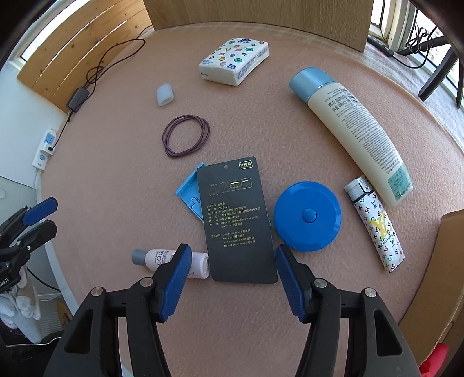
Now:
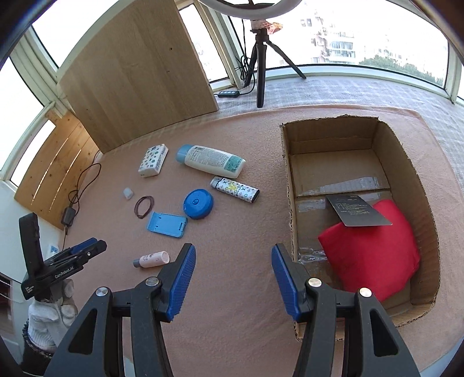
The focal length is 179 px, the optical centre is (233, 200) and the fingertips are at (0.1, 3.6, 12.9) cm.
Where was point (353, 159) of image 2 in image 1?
out of view
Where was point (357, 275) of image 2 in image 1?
out of view
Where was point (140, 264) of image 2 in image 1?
[146, 263]
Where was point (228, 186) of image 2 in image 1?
[376, 218]
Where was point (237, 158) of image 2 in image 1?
[408, 176]
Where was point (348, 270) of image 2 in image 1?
out of view
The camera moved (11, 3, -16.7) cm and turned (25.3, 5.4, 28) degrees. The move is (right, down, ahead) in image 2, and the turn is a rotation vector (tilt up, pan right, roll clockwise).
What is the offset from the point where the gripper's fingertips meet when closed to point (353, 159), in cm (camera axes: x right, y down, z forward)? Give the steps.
In image 1: out of view, so can't triangulate
Depth by eye ≈ 22.8 cm
Right of the camera ≈ 18.7 cm
Down from the camera ≈ -6.4 cm
From the fingertips = (right, down, depth) - fingertips = (18.7, -6.4, 22.8) - (0.1, 3.6, 12.9) = (18.6, -10.0, 9.9) cm
Between the fingers? no
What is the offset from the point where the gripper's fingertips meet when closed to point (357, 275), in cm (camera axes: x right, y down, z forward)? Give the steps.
In image 1: out of view, so can't triangulate
Depth by eye ≈ 11.9 cm
Right of the camera ≈ 10.9 cm
Down from the camera ≈ 6.5 cm
From the fingertips = (right, down, depth) - fingertips = (10.9, 6.5, 11.9) - (0.1, 3.6, 12.9) = (10.8, 2.9, -1.0) cm
Between the fingers? no
